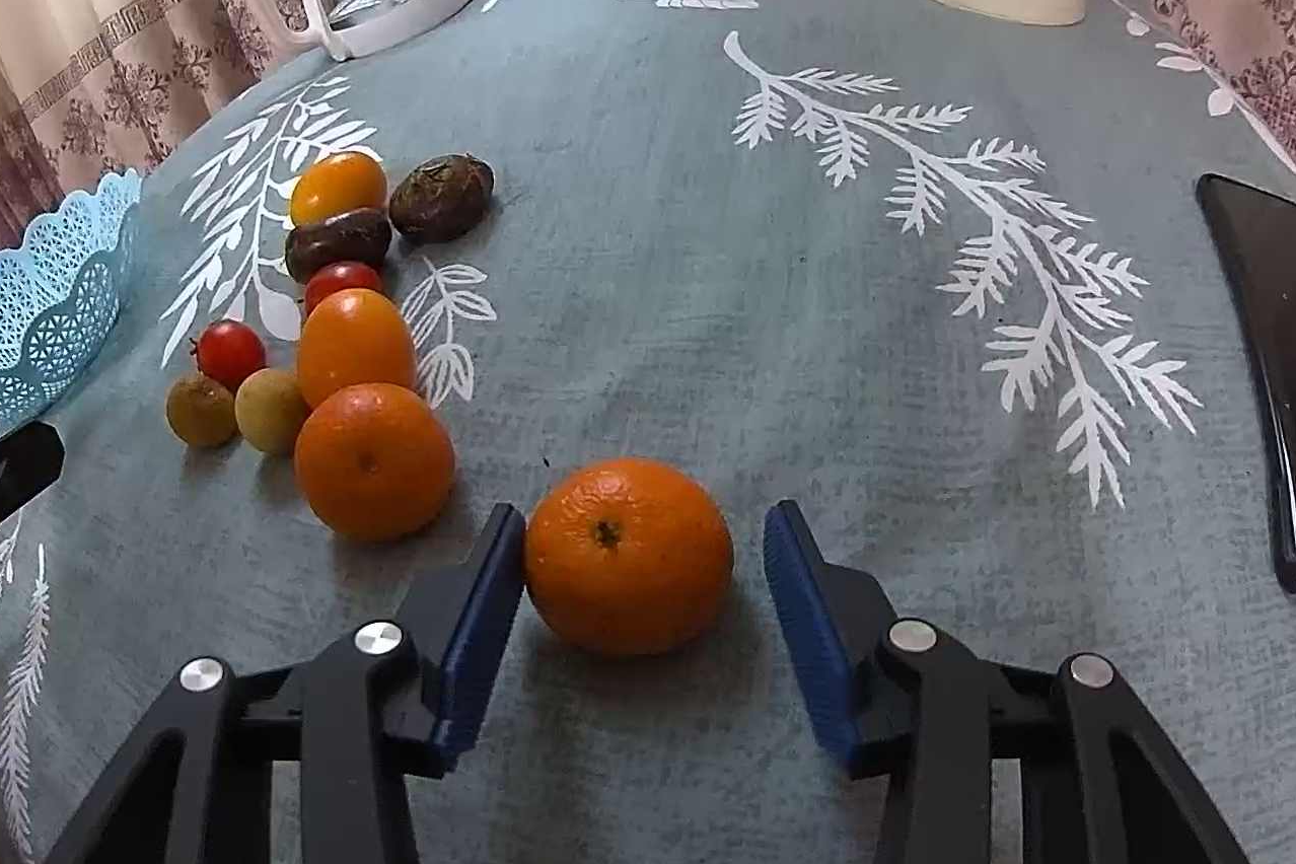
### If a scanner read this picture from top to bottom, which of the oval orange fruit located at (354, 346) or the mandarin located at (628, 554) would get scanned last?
the mandarin

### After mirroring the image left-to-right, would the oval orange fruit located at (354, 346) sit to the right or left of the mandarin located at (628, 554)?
right

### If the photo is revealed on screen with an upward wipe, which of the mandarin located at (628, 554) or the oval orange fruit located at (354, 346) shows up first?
the mandarin

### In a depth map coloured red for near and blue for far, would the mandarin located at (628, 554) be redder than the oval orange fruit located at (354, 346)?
yes

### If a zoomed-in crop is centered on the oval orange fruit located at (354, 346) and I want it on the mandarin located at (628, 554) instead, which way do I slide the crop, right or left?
right

